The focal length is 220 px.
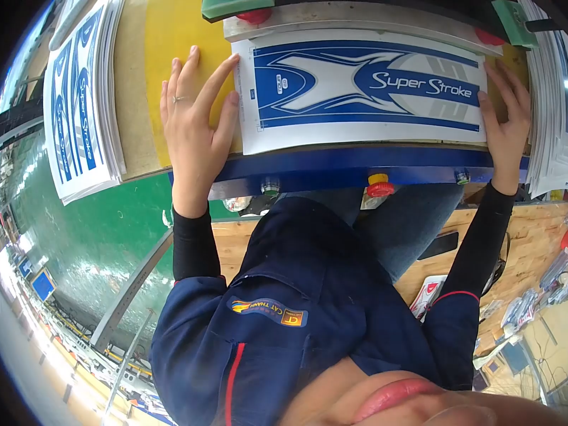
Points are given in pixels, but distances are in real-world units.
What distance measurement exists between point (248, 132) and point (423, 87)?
7.92 inches

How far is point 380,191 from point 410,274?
0.52 m

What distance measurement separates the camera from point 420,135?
200 millimetres

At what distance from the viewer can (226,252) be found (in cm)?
66.3

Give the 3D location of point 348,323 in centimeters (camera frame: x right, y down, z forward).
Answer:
(6.7, 12.1, 21.0)

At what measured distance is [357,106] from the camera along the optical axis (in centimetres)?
19.8

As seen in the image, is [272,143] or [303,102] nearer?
[303,102]

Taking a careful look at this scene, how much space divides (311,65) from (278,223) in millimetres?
325

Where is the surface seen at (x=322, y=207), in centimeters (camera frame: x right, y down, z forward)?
(8.3, -1.1, 46.5)

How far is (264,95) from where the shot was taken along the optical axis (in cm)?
20.4

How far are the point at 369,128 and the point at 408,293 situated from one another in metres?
0.71

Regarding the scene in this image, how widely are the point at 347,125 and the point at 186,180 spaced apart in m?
0.18

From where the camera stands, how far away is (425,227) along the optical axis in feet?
1.39

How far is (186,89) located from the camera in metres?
0.19

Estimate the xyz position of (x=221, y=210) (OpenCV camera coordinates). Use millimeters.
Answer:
(-482, -21, 1637)

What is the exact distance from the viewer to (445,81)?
0.16 meters

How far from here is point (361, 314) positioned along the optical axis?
225mm

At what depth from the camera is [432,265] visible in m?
0.60

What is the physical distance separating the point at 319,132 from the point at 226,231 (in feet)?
1.60
